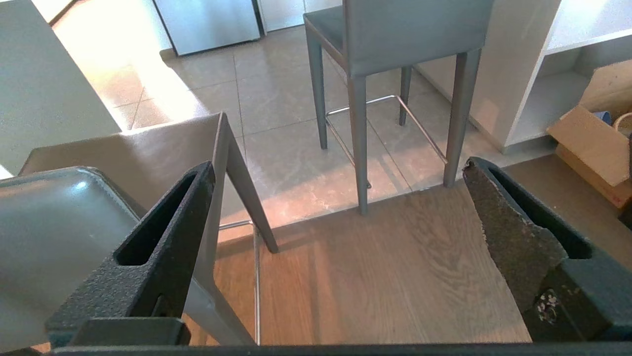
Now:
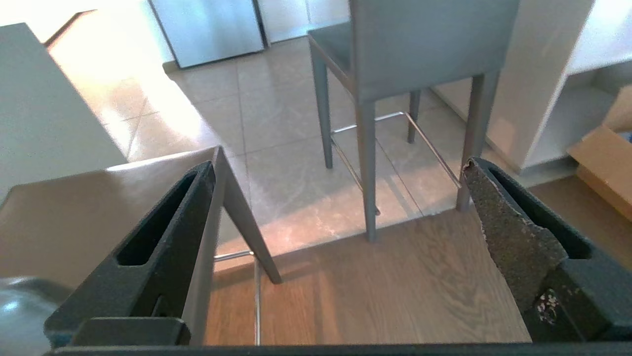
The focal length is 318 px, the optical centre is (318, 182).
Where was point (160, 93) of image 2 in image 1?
[159, 79]
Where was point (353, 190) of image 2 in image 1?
[346, 168]
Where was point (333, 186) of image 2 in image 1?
[327, 165]
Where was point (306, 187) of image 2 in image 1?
[302, 166]
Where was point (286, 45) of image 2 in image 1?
[282, 34]
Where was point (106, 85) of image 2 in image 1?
[105, 72]
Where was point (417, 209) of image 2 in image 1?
[407, 185]
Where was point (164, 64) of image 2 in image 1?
[161, 52]
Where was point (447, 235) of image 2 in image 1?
[434, 208]
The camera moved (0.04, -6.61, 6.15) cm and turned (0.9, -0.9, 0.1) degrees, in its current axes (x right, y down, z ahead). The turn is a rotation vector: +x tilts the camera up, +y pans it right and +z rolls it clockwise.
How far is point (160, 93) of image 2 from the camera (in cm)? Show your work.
Same point in image 1: (159, 79)
Lens distortion: small
Without the rotation = (159, 79) rotated by (-0.9, 0.9, -0.1) degrees = (166, 86)
Disparity in y = 86 − 93 = -7 px, too small to triangulate
Depth ≈ 201.4 cm
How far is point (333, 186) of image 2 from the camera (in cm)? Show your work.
Same point in image 1: (327, 165)
Lens distortion: small
Without the rotation = (327, 165) rotated by (-0.9, 0.9, -0.1) degrees = (332, 170)
Disparity in y = 170 − 186 = -16 px
Pixels from centre = 170 − 182 = -12 px
Depth = (focal length × move down − pixels from centre × move ahead) / disparity = (318 × (-6.61) − (-12) × 6.15) / (-16) = (-2101.98 − (-73.8)) / (-16) = -2028.18 / (-16) = 126.8 cm
